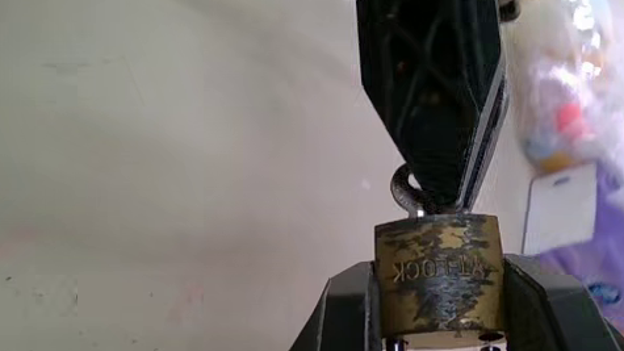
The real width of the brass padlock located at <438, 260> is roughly 22mm.
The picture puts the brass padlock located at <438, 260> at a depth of 91mm.
